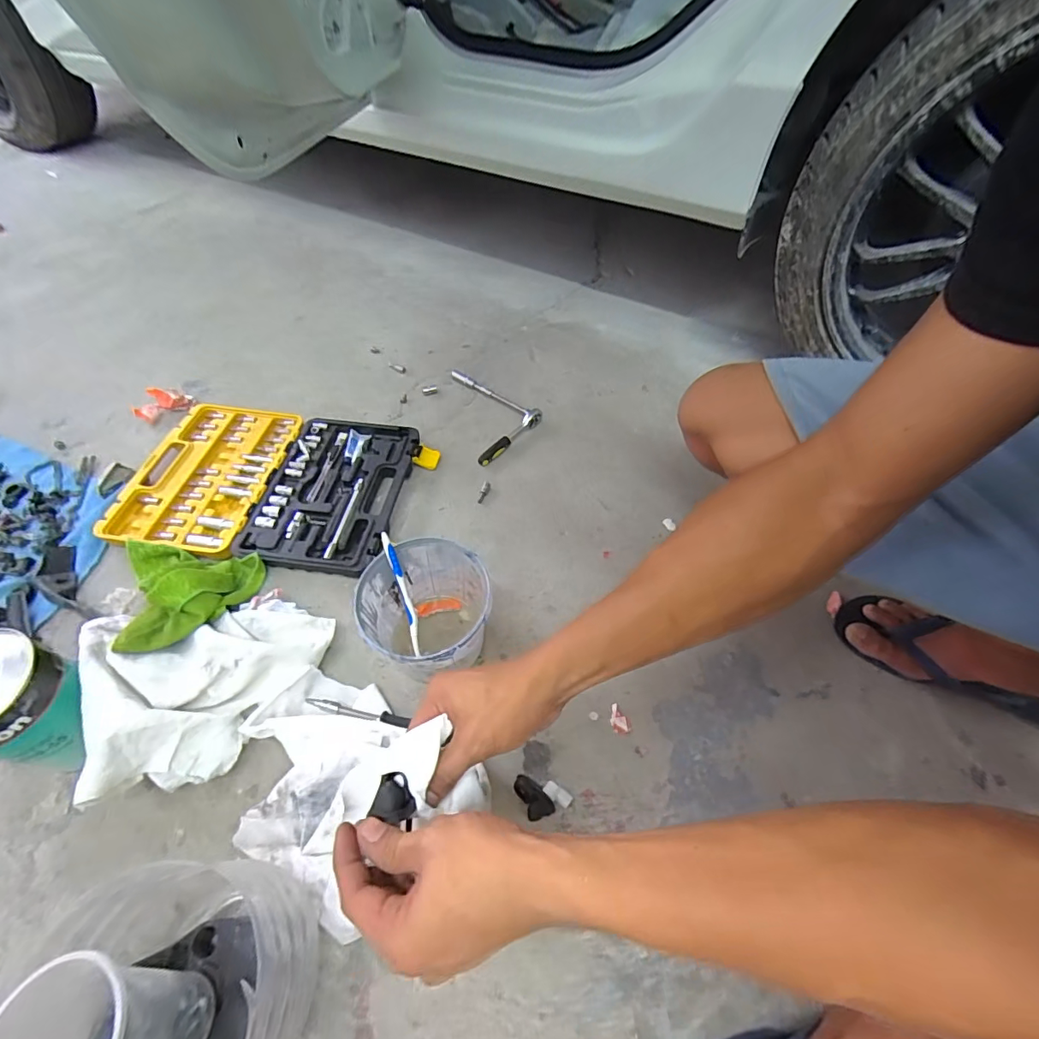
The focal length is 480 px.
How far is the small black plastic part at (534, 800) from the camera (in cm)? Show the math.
Edge pixels: (521, 774), (544, 818)
Real size ~ 5.0 cm
Size in pixels = sqrt((544 - 521)**2 + (818 - 774)**2) = 50 px
Depth = focal length * real size / size in pixels = 480 * 5.0 / 50 = 48.0 cm
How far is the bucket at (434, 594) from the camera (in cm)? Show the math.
Edge pixels: (423, 537), (423, 680)
Real size ~ 16.2 cm
Size in pixels = 680 - 537 = 143 px
Depth = focal length * real size / size in pixels = 480 * 16.2 / 143 = 54.4 cm
